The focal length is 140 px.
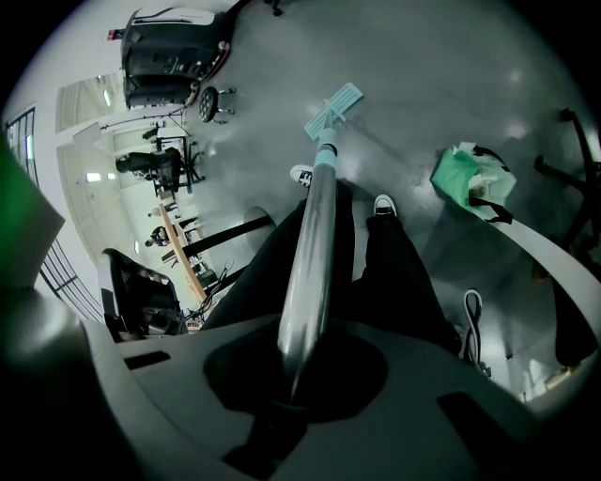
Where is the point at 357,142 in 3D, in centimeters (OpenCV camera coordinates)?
(28.5, -49.7, 60.1)

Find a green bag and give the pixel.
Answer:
(465, 178)

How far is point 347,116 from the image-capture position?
1.848ft

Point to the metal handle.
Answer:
(315, 245)

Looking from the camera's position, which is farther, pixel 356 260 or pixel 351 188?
pixel 356 260

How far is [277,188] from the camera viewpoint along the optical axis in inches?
40.76

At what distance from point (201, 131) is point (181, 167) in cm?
62.4

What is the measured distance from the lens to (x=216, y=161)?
1.427 metres

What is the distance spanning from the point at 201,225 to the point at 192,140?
1.797 m

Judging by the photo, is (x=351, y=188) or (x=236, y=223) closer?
(x=351, y=188)

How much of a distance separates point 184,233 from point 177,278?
3.542 m

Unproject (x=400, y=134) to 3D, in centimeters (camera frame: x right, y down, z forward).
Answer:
(44.8, -47.8, 46.9)

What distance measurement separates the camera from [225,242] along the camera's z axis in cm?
218.8

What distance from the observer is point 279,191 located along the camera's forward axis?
40.81 inches

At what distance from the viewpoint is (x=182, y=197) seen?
314.5 cm

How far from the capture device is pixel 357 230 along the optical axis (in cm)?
79.4

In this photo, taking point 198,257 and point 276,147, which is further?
point 198,257

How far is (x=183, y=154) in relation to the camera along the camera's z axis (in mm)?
2026

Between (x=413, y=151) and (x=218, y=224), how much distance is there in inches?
95.35
